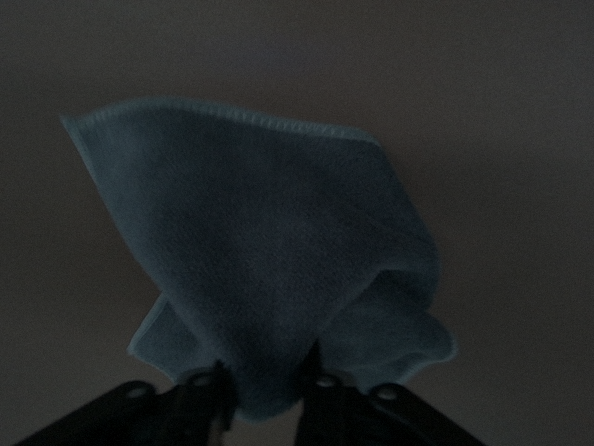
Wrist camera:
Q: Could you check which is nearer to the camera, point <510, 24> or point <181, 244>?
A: point <181, 244>
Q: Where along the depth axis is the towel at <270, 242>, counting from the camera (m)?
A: 0.142 metres
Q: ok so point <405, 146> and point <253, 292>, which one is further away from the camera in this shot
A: point <405, 146>
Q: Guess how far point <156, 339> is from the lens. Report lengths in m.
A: 0.217 metres
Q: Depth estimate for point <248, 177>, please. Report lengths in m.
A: 0.155 metres
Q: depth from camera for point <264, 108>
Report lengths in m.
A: 0.173 metres
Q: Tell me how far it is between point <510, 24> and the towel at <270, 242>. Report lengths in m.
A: 0.142 metres
